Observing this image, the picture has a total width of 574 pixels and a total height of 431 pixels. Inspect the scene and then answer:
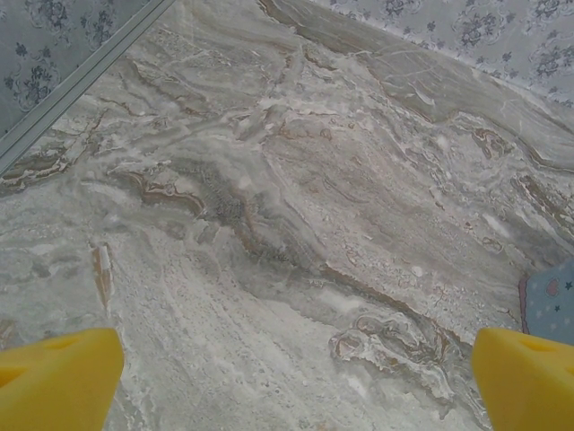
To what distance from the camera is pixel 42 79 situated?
1.169 ft

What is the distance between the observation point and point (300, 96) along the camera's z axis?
0.39 meters

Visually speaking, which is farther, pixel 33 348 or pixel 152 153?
pixel 152 153

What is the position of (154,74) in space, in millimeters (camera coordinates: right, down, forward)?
(-136, -146, 363)

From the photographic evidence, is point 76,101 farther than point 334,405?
Yes

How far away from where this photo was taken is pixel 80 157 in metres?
0.30

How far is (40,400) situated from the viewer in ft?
0.22

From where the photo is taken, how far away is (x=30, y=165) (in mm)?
289

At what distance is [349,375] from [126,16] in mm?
460

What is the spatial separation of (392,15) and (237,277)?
436 millimetres

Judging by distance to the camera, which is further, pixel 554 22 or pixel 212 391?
pixel 554 22

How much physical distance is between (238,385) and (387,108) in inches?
13.06

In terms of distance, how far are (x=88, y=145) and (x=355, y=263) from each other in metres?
0.26

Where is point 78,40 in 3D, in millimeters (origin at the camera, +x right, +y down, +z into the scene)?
(-228, -193, 384)

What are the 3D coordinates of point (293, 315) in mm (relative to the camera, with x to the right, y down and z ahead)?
(7, 78, 274)

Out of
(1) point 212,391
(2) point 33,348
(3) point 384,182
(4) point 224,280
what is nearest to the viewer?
(2) point 33,348

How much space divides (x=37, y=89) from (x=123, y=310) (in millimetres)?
257

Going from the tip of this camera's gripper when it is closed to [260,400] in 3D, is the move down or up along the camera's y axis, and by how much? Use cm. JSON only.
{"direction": "down", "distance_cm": 9.3}

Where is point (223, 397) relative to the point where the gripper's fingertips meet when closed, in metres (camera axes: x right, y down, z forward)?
(-0.044, 0.089, 0.145)

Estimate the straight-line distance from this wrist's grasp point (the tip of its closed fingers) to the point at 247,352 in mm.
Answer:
177

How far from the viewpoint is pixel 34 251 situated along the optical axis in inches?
10.13

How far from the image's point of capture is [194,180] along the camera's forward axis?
31.3cm

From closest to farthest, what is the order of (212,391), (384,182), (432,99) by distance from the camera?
(212,391)
(384,182)
(432,99)

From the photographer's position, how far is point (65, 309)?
243 mm

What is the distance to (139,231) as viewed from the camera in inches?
11.07

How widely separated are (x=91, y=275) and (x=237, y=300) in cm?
10.9

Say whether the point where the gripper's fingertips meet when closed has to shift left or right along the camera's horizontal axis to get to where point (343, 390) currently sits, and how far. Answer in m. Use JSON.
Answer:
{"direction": "right", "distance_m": 0.040}
